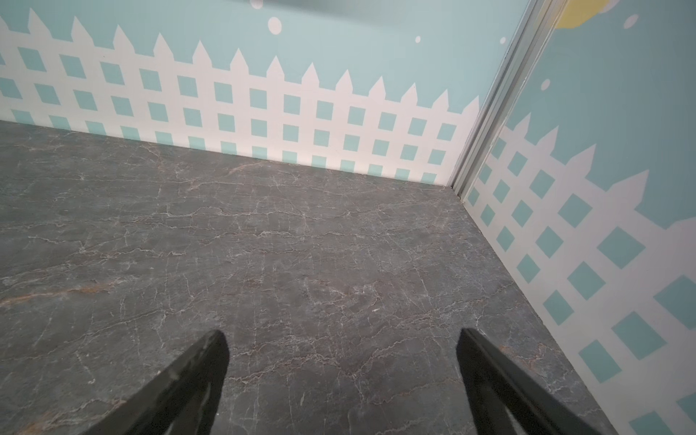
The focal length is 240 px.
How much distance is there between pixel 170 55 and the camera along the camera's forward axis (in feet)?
1.31

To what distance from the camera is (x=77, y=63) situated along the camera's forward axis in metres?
0.40

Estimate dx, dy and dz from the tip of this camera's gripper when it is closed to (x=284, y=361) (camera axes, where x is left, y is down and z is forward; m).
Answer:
(0.047, 0.068, 0.106)

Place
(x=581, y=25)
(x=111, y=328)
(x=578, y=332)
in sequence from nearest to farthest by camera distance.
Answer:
(x=111, y=328)
(x=578, y=332)
(x=581, y=25)

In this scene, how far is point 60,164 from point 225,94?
0.816ft

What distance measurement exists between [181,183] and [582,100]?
54.8cm

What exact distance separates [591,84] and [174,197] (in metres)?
0.55

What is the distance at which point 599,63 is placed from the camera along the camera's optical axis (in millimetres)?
290

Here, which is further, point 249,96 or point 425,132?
point 425,132

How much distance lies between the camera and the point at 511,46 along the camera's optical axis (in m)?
0.40

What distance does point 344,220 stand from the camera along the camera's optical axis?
356 millimetres

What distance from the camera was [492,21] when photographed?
0.39 meters

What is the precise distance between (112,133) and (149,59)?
16.7 centimetres

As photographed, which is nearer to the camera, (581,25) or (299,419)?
(299,419)

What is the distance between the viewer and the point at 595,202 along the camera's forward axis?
27.8 centimetres

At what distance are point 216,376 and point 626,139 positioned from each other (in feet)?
1.33

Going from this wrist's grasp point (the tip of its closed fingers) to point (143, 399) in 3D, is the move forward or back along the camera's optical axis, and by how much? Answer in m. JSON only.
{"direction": "back", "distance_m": 0.031}

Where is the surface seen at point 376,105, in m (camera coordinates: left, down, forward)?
(-0.063, -0.178, 0.450)

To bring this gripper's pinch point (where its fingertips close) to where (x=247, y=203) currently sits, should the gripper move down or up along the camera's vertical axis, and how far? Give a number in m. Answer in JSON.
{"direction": "up", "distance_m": 0.056}

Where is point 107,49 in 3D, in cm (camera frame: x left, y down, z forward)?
(38.0, -24.1, 39.4)

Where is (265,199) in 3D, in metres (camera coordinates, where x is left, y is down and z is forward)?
(0.113, -0.012, 0.360)

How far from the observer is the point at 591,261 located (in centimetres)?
27.7

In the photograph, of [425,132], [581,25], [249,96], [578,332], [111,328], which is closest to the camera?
[111,328]

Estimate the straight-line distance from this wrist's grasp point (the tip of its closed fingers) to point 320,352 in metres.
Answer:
0.14

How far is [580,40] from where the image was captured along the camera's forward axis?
31.5 centimetres

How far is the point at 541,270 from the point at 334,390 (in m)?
0.32

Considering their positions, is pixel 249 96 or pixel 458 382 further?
pixel 249 96
